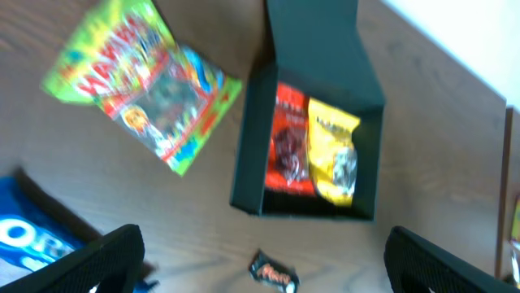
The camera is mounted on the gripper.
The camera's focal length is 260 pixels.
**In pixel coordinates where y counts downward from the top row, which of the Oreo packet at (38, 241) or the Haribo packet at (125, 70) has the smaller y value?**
The Haribo packet.

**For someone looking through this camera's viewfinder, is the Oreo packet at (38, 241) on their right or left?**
Left.

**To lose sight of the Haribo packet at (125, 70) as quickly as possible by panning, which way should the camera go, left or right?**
Right.

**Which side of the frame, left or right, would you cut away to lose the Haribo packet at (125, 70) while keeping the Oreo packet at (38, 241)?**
Right.

